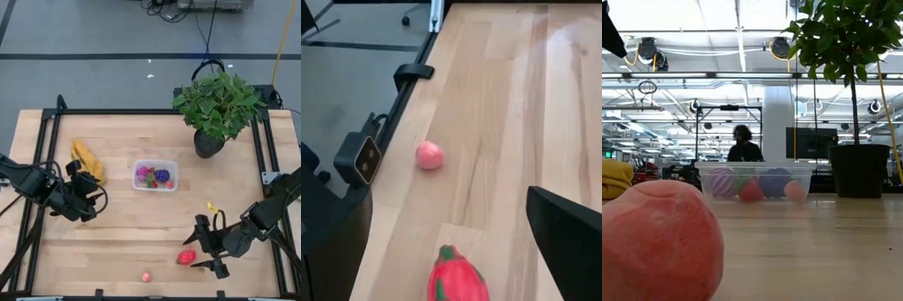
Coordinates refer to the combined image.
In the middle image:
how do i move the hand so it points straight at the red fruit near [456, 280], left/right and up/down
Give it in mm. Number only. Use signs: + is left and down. (-15, 104)
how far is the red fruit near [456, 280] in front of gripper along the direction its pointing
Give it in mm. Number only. 58
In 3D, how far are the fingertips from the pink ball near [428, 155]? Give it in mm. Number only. 192
